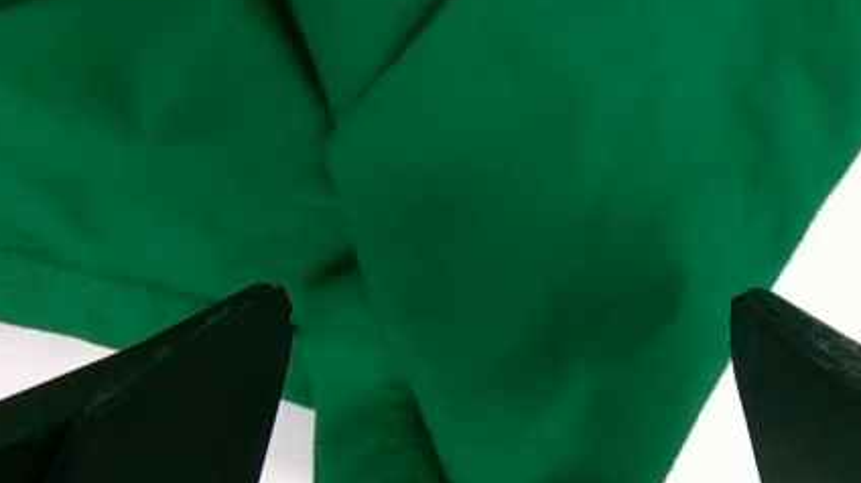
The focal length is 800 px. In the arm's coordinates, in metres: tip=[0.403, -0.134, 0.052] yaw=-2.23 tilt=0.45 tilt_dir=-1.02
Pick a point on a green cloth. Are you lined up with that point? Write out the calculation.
Green cloth: at (480, 27)
Going straight down, the gripper lands at: (499, 247)
Error right in the picture ≈ -0.001 m
Error up in the picture ≈ 0.046 m
Picture right, in the arm's axes = (cos(yaw), sin(yaw)) = (cos(-2.23), sin(-2.23)) = (-0.612, -0.790)
Picture up, in the arm's axes = (-sin(yaw), cos(yaw)) = (0.790, -0.612)
Move = error right × picture right + error up × picture up = -0.001 × (-0.612, -0.790) + 0.046 × (0.790, -0.612) = (0.037, -0.027) m
Target = tip + move = (0.403, -0.134) + (0.037, -0.027) = (0.440, -0.161) m
Distance to move = √(0.037² + (-0.027)²) = 0.046 m
Lined up (within 0.02 m)? 0.046 ≥ 0.02, so no
